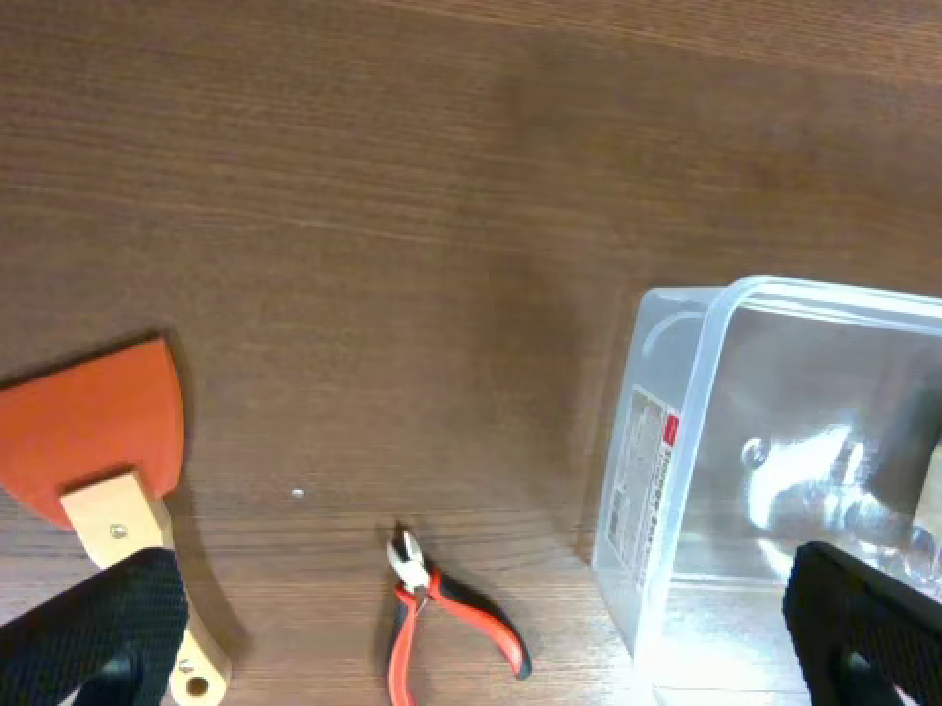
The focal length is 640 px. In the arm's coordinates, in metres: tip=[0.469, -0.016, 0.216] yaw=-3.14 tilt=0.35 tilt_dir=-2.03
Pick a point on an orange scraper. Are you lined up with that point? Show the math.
Orange scraper: at (71, 434)
Going straight down, the gripper lands at: (413, 358)
Offset right in the image ≈ -0.155 m
Offset up in the image ≈ -0.033 m
Image right, in the arm's axes = (cos(yaw), sin(yaw)) = (cos(-3.14), sin(-3.14)) = (-1.000, -0.002)
Image up, in the arm's axes = (-sin(yaw), cos(yaw)) = (0.002, -1.000)
Move = offset right × image right + offset up × image up = -0.155 × (-1.000, -0.002) + (-0.033) × (0.002, -1.000) = (0.155, 0.033) m
Goal = tip + move = (0.469, -0.016) + (0.155, 0.033) = (0.624, 0.017) m
Length of the move = √(0.155² + 0.033²) = 0.158 m
Lined up (within 0.02 m)? 0.158 ≥ 0.02, so no
